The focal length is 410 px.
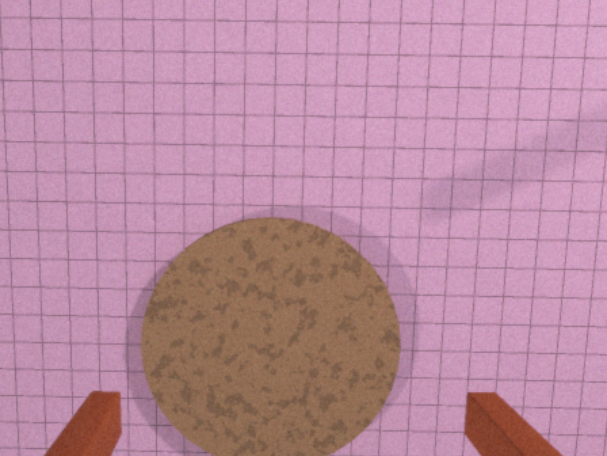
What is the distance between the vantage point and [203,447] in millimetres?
148

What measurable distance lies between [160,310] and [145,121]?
64 millimetres

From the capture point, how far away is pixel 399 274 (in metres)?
0.15

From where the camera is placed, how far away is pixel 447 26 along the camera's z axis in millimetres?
135

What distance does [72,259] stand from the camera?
5.32 inches

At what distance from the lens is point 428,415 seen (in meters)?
0.16

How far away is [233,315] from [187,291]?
18mm

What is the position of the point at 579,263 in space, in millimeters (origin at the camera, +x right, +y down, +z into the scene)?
(93, 11, 154)

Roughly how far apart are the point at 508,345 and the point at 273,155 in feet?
0.35

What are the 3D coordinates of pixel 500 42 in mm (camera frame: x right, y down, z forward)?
(63, -60, 138)

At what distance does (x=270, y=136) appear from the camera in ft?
0.44

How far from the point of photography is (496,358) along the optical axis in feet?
0.52

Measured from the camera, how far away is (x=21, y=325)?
0.450 ft

